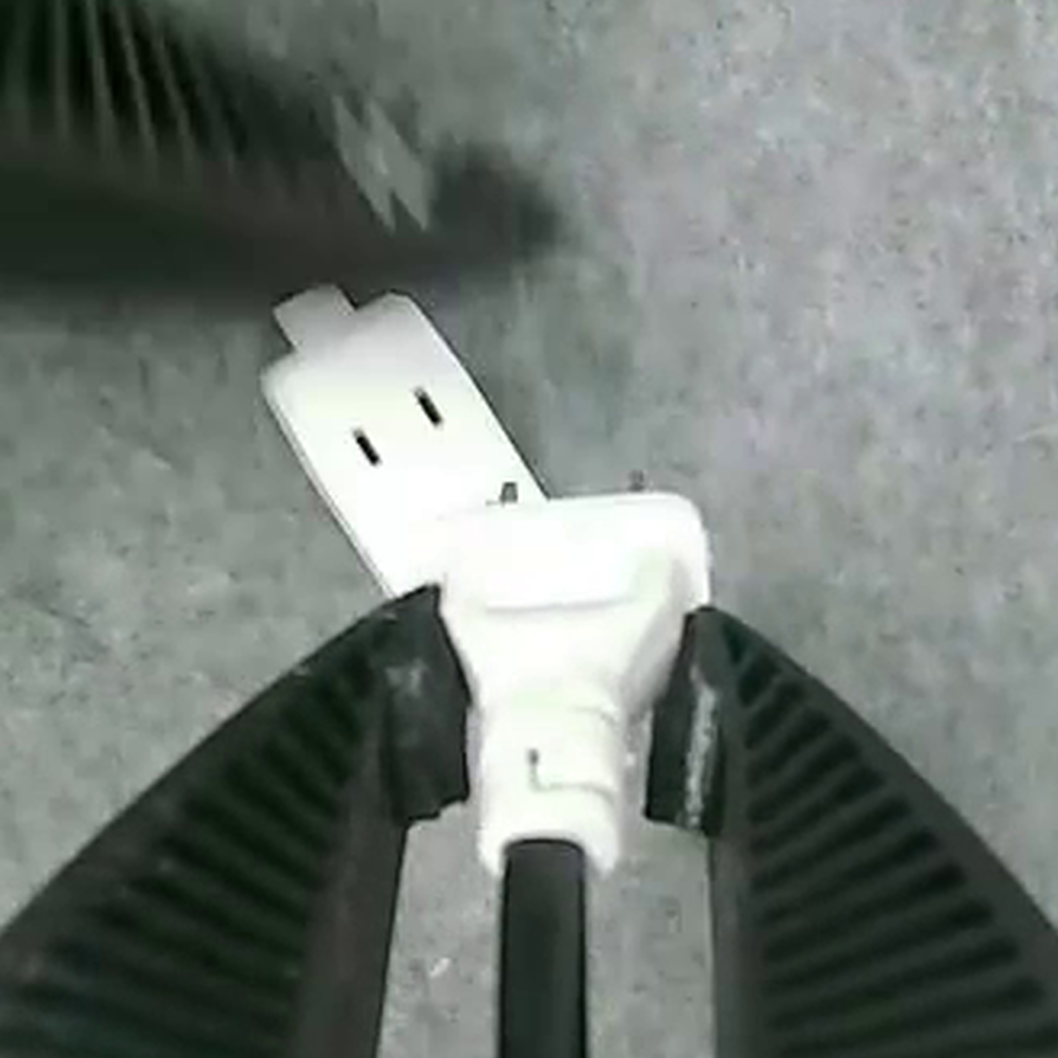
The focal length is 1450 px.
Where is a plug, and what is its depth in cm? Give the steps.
Position in the image: (381, 410)
Edge pixels: (308, 475), (465, 374)
Size in the image = √((465 − 308)² + (475 − 374)²) = 187 px
Real size ≈ 3.0 cm
Depth = focal length × real size / size in the image = 1450 × 3.0 / 187 = 23.3 cm
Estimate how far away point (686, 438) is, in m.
0.269
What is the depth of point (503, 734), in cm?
11.8
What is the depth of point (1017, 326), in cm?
29.1
